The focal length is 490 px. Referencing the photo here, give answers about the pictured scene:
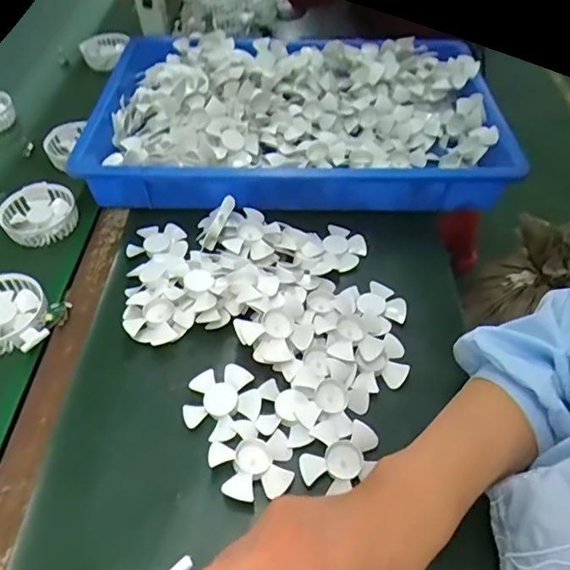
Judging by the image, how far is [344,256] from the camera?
579mm

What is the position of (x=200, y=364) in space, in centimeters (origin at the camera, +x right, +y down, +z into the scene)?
(-8.5, 8.0, 49.6)

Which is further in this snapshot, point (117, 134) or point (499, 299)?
point (499, 299)

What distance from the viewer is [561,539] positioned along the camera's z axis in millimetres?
264

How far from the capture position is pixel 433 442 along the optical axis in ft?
1.090

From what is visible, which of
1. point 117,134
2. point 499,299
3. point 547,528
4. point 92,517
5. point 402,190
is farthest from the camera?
point 499,299

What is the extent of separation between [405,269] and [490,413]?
0.893 feet

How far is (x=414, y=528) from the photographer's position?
0.941 feet

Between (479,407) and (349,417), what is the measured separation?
0.129 metres

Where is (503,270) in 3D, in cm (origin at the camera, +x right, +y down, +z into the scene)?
(53.5, -3.6, 119.7)

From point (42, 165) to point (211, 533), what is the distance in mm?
592

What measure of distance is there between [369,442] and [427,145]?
0.455 meters

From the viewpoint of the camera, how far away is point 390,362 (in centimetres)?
48.2

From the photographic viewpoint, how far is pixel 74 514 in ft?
1.311

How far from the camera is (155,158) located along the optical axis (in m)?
0.595

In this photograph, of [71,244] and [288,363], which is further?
[71,244]

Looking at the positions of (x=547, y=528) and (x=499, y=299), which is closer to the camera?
(x=547, y=528)

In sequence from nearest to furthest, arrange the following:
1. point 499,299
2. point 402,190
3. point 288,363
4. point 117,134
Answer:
1. point 288,363
2. point 402,190
3. point 117,134
4. point 499,299

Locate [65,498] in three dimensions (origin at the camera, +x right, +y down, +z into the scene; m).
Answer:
(-0.182, 0.177, 0.406)

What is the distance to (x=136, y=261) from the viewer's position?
0.585m

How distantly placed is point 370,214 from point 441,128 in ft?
0.850

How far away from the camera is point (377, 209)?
0.609m

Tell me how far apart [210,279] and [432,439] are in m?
0.279
